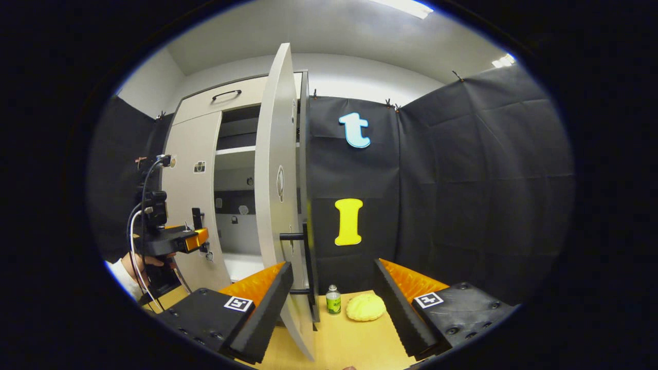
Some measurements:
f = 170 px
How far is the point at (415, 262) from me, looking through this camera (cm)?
65.7 centimeters
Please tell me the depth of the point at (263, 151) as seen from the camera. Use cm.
13.3 centimeters
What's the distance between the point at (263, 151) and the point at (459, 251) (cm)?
75.4 centimeters
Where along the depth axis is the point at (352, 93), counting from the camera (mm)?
846 millimeters
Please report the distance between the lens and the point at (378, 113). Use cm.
81.7 centimeters
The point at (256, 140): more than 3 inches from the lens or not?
yes
